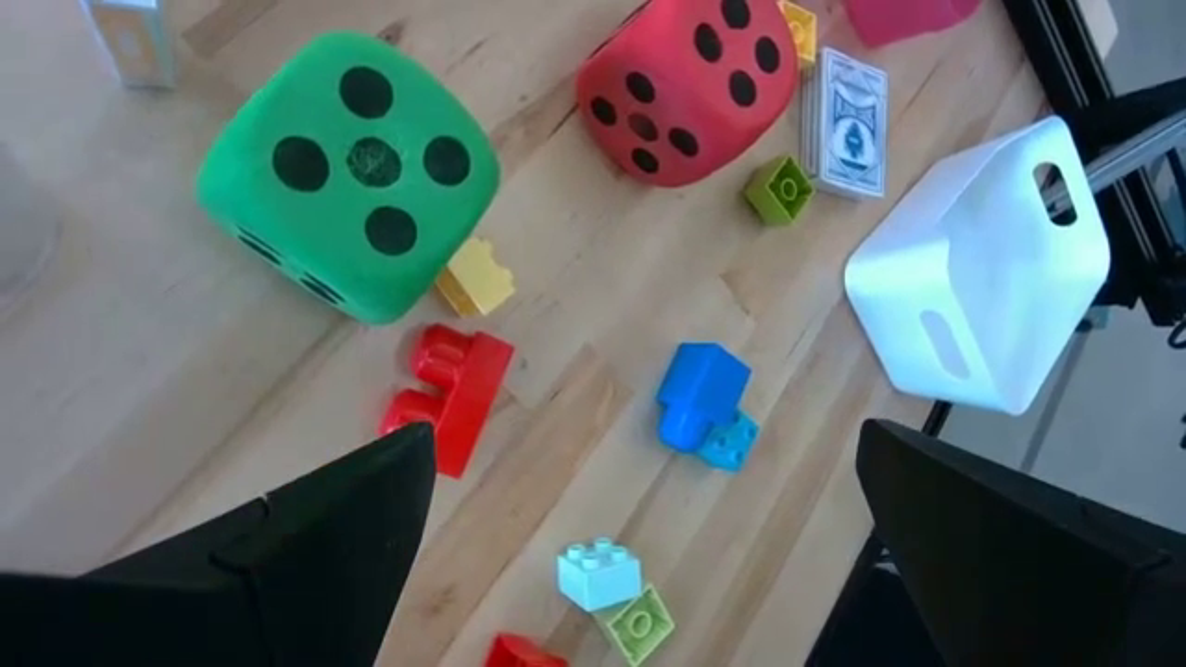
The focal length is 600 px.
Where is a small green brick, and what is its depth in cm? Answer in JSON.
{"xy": [781, 191], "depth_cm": 37.1}
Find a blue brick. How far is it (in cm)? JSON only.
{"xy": [599, 567], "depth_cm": 29.8}
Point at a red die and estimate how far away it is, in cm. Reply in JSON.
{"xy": [690, 80], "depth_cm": 26.4}
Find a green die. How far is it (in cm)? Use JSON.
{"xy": [347, 178], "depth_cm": 19.4}
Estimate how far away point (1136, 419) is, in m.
2.464
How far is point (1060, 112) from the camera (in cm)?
58.5
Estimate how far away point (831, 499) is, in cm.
42.2
